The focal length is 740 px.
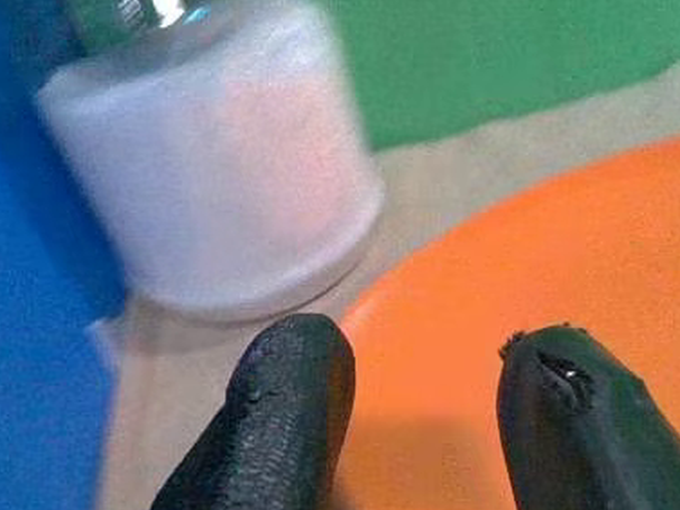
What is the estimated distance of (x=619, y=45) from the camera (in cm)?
34.6

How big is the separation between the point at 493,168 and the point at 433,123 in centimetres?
4.3

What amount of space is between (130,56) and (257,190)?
5.9cm

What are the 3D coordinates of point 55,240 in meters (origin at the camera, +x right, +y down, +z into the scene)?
(-0.106, -0.005, 0.277)

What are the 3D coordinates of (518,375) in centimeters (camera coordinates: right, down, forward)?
(2.2, 1.5, 8.9)

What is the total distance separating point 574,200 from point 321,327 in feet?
0.693

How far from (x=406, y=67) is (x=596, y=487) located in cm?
29.6

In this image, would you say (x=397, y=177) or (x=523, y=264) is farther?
(x=397, y=177)

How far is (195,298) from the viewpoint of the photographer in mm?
276

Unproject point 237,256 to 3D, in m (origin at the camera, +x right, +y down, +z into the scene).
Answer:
(-0.037, 0.001, 0.267)

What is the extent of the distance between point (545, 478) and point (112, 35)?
200 millimetres

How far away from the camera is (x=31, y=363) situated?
0.244 meters

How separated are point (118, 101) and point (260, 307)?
9.0 centimetres

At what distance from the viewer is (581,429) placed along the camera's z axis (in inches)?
2.77

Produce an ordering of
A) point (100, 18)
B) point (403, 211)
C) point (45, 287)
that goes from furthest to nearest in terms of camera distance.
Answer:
point (403, 211), point (45, 287), point (100, 18)

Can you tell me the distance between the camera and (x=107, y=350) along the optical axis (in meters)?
0.288

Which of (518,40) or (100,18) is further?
(518,40)

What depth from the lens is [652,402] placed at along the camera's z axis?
73 mm

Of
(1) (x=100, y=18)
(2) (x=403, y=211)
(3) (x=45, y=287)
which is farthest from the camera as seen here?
(2) (x=403, y=211)

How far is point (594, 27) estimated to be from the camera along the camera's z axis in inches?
13.40

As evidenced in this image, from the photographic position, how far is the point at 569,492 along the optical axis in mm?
71

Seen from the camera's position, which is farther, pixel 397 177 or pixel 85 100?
pixel 397 177

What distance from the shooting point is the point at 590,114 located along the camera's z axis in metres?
0.344
